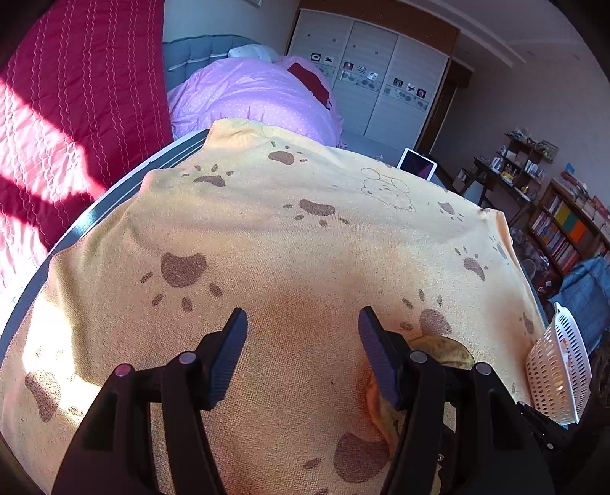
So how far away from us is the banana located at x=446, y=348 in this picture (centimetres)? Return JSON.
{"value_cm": 15.0}

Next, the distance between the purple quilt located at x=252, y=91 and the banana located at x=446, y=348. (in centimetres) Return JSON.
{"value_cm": 108.5}

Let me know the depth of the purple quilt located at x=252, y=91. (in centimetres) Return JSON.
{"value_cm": 83.4}

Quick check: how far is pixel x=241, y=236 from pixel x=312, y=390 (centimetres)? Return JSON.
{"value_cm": 14.6}

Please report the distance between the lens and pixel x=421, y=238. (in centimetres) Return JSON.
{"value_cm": 28.5}

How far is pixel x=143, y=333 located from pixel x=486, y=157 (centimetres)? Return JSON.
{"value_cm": 399.4}

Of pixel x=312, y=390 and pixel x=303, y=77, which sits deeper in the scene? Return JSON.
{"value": "pixel x=303, y=77"}

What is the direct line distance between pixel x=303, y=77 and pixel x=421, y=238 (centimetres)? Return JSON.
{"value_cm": 170.7}

